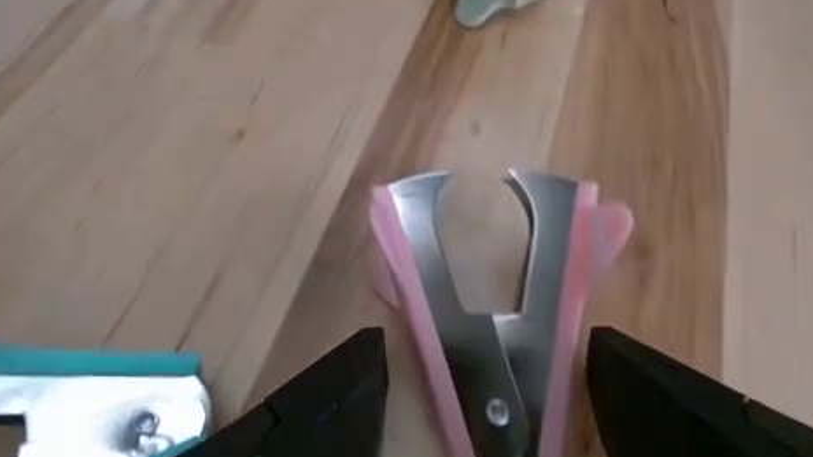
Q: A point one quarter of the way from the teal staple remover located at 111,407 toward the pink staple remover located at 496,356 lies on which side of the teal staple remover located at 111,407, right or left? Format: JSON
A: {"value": "right"}
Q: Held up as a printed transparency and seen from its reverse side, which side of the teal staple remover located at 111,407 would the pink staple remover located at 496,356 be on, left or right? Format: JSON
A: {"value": "left"}
